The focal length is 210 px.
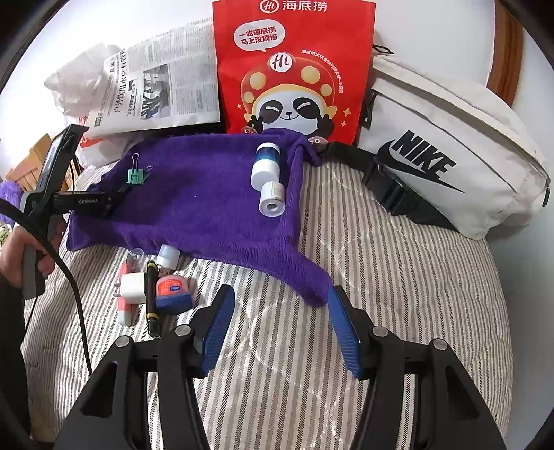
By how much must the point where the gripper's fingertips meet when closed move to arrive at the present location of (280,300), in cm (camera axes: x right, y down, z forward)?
(-0.2, 2.4, 6.1)

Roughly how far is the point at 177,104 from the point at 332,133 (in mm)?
271

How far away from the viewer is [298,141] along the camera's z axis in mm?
287

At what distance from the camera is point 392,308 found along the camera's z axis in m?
0.181

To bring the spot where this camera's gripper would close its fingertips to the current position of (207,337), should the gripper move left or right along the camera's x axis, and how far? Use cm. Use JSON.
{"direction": "left", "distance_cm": 2.9}

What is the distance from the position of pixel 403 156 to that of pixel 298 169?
0.513ft

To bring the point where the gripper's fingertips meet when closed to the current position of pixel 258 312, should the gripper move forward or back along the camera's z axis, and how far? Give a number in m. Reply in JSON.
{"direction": "forward", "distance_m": 0.054}

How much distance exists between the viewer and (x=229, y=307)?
10.2cm

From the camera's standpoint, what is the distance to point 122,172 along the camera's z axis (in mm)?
293

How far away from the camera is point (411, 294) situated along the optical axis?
0.619 feet

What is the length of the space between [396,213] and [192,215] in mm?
263

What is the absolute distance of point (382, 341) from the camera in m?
0.071

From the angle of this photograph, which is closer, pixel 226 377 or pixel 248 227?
pixel 226 377

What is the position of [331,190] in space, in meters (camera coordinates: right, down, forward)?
(0.070, -0.062, 0.285)

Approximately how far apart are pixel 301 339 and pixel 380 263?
0.116 metres

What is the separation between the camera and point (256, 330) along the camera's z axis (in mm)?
173

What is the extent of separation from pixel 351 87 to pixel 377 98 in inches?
1.66

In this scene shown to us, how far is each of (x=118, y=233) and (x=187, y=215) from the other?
0.307 feet

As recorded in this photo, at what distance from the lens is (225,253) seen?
192 mm

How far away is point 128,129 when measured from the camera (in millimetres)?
269

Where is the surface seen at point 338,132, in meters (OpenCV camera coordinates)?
(0.092, -0.168, 0.310)

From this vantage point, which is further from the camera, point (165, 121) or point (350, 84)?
point (165, 121)

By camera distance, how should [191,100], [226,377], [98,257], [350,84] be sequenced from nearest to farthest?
[226,377], [98,257], [350,84], [191,100]

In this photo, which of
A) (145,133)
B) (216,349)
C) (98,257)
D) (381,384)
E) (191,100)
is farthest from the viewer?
(145,133)

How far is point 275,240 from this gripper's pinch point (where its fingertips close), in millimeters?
65

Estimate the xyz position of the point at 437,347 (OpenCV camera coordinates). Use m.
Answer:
(0.063, 0.046, 0.060)

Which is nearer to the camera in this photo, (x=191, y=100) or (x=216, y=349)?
(x=216, y=349)
